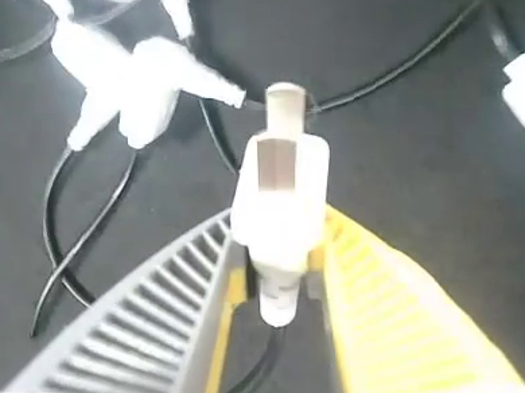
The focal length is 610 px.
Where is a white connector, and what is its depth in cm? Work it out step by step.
Pixel: (279, 199)
Edges: (234, 200), (325, 209)
Apparent span = sqrt((325 - 234)**2 + (209 - 200)**2) = 91 px
Physical span ~ 1.7 cm
Distance = focal length * physical span / apparent span = 610 * 1.7 / 91 = 11.4 cm
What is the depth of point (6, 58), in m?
0.375
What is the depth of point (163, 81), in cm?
31.5
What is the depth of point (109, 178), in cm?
35.2
